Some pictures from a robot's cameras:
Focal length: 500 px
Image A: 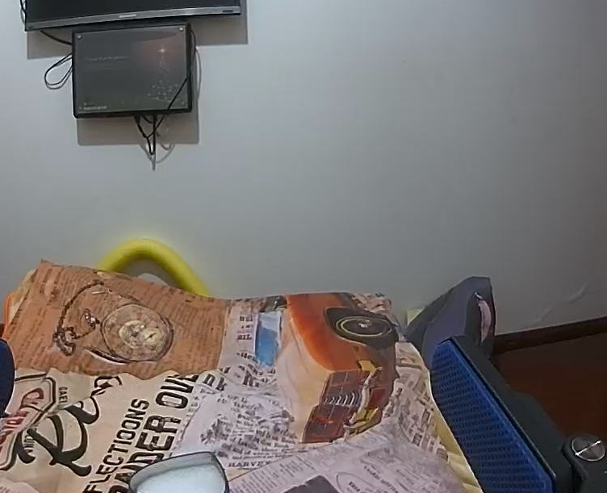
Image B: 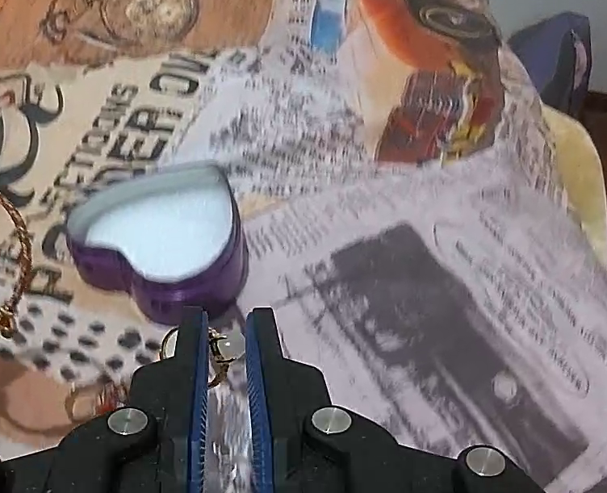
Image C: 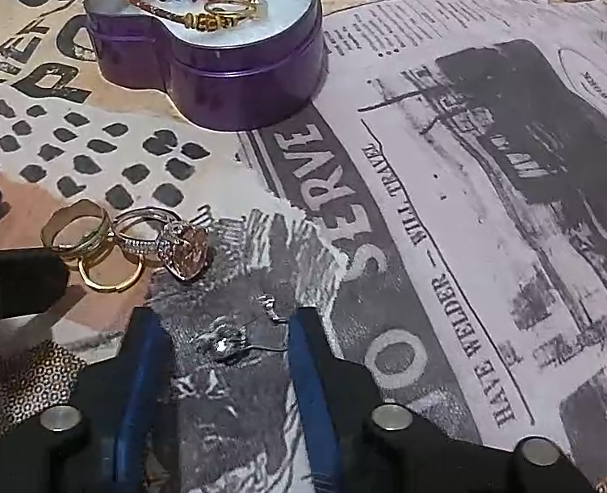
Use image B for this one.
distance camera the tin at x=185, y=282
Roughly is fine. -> 0.2 m.
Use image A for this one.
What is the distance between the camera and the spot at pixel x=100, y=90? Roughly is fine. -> 1.4 m.
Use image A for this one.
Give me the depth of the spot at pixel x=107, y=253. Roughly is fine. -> 1.7 m.
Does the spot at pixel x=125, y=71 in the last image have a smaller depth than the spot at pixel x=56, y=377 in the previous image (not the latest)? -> Yep.
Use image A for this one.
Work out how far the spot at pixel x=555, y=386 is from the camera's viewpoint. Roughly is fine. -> 1.7 m.
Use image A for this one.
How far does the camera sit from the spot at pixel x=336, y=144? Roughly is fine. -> 1.7 m.
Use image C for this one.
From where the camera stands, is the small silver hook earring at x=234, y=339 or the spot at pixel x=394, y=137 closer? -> The small silver hook earring at x=234, y=339.
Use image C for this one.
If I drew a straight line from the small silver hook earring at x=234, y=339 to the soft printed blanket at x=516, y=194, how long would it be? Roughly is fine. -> 0.1 m.
